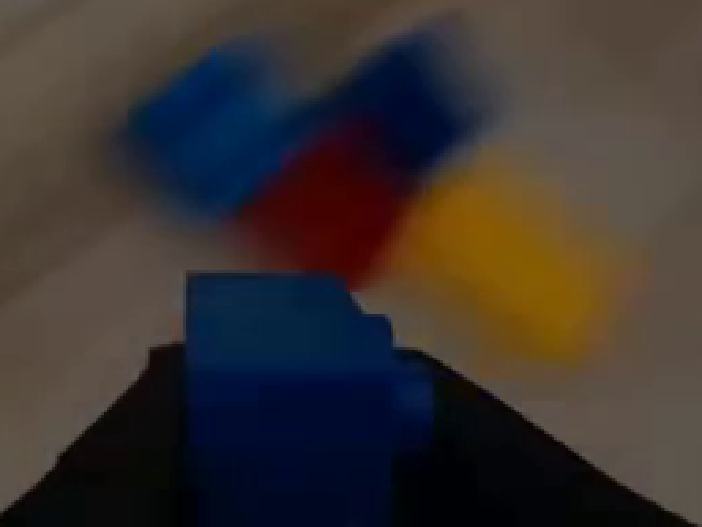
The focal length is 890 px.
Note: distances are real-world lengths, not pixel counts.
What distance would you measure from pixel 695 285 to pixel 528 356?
86mm

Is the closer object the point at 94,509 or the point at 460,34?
the point at 94,509

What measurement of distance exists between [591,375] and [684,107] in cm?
9.7

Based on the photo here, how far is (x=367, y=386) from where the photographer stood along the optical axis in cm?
8.5

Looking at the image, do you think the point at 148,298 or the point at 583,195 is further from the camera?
the point at 583,195

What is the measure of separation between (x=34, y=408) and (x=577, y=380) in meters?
0.17

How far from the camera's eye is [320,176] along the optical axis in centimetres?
21.5

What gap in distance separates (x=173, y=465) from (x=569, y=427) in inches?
8.91

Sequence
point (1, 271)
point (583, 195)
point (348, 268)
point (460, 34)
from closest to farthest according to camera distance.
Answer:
point (1, 271) → point (348, 268) → point (460, 34) → point (583, 195)

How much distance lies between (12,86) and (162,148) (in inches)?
1.56

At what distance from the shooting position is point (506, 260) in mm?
246

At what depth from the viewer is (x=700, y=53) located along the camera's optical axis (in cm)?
31.6

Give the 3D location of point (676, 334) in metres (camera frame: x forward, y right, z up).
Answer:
(0.306, 0.104, -0.023)

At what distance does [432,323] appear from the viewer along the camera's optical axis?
242 millimetres

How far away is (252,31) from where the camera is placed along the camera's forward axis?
231mm

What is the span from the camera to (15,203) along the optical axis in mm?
198

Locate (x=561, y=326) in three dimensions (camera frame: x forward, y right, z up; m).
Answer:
(0.255, 0.057, -0.017)

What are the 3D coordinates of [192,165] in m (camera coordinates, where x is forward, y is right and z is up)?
(0.200, -0.037, 0.023)

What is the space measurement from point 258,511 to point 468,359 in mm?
170

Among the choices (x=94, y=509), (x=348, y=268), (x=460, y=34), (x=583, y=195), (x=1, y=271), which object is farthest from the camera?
(x=583, y=195)

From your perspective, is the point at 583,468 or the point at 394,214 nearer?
the point at 583,468

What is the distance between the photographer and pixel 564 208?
283mm

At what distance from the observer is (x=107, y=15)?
21.1 centimetres
